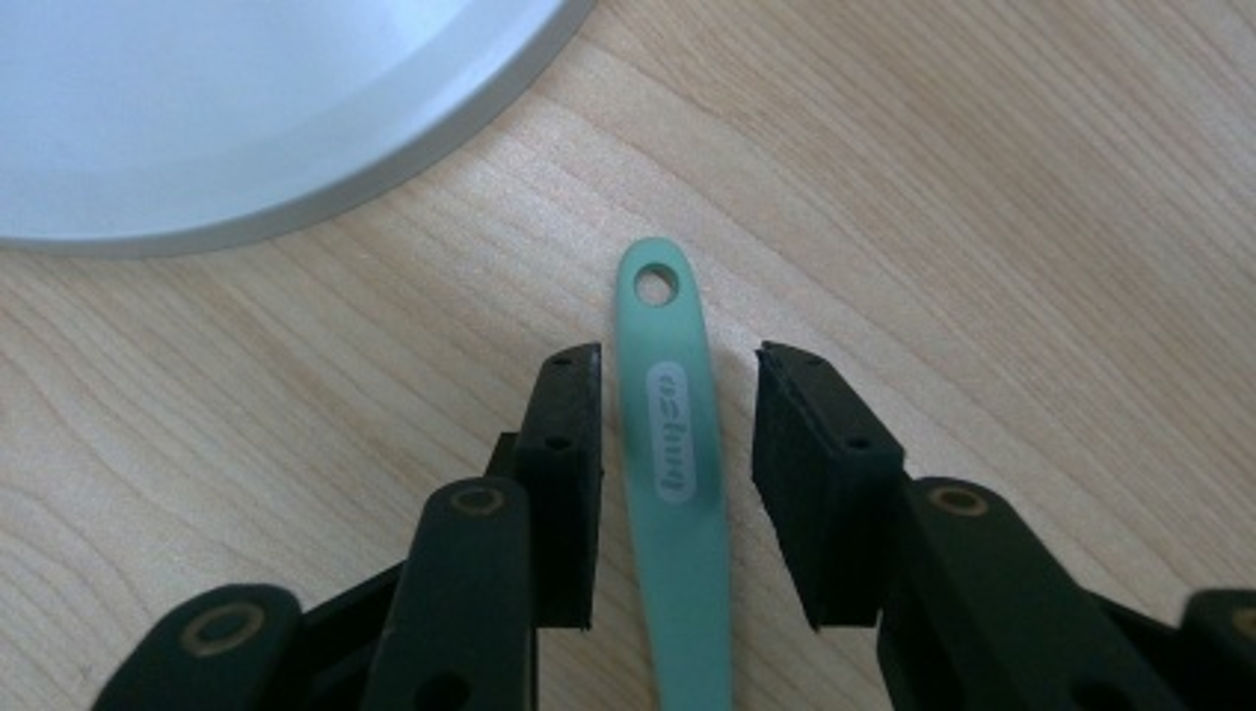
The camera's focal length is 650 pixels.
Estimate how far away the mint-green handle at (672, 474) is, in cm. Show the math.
Real span ~ 1.7 cm
Edges: (626, 479), (717, 471)
Span in pixels = sqrt((717 - 626)**2 + (479 - 471)**2) = 91 px
Depth = focal length * real span / span in pixels = 650 * 1.7 / 91 = 12.1 cm
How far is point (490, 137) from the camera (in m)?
0.123
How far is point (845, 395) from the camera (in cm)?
8.2
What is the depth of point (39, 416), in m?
0.119
